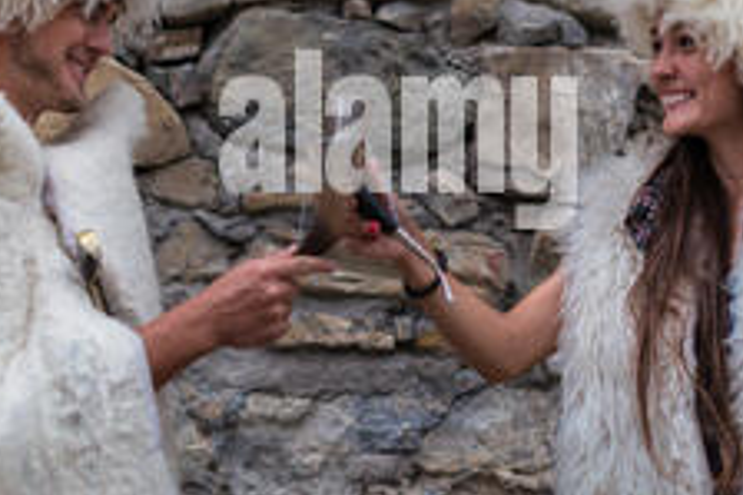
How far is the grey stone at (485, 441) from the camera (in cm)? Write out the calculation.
Edges: (421, 440), (551, 440)
Real size ≈ 33.1 cm
Size in the image = 551 − 421 = 130 px
Focal length ≈ 1010 px
Distance from the camera = focal length × real size / size in the image = 1010 × 33.1 / 130 = 257.2 cm
